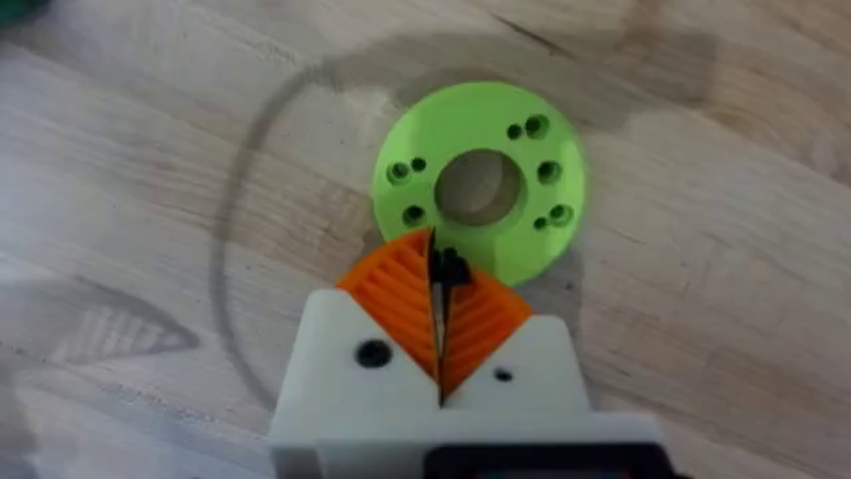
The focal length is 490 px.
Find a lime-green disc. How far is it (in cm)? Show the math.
Location: (486, 115)
Opposite edges: (386, 139), (582, 211)
Size in pixels = sqrt((582 - 386)^2 + (211 - 139)^2) = 209 px
Real size ≈ 8.8 cm
Depth = focal length * real size / size in pixels = 490 * 8.8 / 209 = 20.6 cm
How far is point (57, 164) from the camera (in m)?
0.211
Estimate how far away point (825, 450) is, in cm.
25.6
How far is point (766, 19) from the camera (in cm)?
20.3
